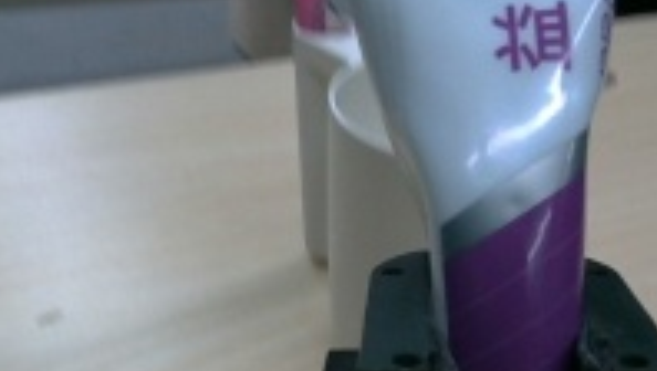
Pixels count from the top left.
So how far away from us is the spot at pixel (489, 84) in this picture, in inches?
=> About 2.7 inches
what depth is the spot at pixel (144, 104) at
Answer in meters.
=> About 0.436 meters
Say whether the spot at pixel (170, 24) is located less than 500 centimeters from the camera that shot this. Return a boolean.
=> True
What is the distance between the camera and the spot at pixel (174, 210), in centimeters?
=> About 33.8 centimeters
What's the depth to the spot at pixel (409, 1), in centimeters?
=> About 6.9 centimeters
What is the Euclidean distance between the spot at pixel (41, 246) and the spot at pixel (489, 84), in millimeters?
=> About 281 millimeters
